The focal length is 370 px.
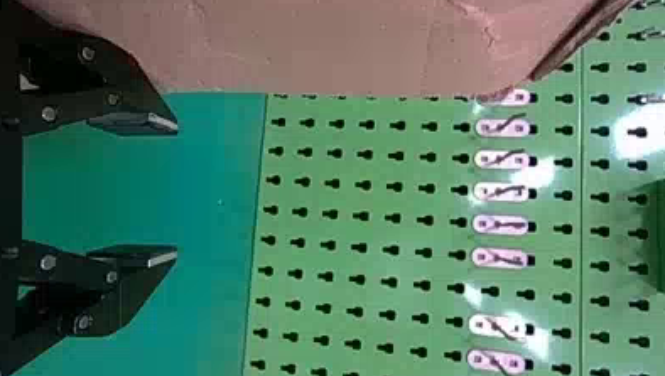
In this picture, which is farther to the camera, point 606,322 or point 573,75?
point 573,75

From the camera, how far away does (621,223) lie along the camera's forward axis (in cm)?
52.1

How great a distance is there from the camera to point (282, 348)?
1.898 ft

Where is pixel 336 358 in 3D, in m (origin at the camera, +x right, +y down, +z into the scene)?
(0.006, 0.265, 0.564)

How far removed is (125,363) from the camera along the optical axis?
53.8 centimetres

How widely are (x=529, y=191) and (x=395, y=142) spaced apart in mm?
214

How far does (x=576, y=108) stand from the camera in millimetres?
549

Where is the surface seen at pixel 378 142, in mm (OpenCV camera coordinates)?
(74, -73, 587)

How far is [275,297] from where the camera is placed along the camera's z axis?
588 mm

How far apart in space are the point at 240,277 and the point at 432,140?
37.7 cm

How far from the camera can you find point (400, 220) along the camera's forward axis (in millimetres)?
570

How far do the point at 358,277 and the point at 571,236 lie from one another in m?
0.318

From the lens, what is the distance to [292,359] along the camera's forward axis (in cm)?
57.4

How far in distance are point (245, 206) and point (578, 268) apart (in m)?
0.511

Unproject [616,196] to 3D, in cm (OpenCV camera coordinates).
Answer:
(41.1, 1.2, 52.6)

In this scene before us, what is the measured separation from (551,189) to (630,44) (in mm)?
251

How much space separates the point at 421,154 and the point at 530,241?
20.6cm

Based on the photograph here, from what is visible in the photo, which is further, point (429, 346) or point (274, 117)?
point (274, 117)

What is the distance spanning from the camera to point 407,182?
0.574m

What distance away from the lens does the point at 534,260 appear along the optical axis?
538 mm
